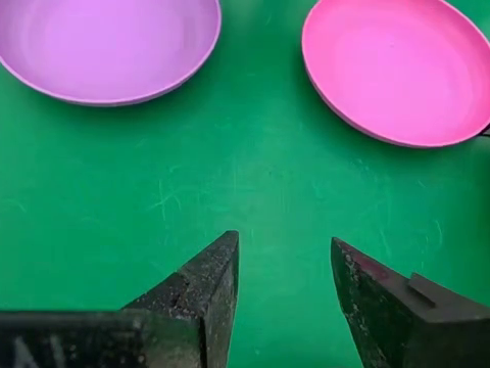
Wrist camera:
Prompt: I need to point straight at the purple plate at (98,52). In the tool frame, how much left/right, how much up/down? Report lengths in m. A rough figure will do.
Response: left by 0.14 m and up by 0.06 m

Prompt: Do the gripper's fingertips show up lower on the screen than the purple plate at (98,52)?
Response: yes

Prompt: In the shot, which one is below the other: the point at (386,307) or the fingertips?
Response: the point at (386,307)

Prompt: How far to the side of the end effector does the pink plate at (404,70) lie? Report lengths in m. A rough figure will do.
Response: right by 0.14 m

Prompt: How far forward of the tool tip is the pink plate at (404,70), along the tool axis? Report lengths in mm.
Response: 251 mm

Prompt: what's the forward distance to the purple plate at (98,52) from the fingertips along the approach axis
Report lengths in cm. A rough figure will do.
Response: 22 cm

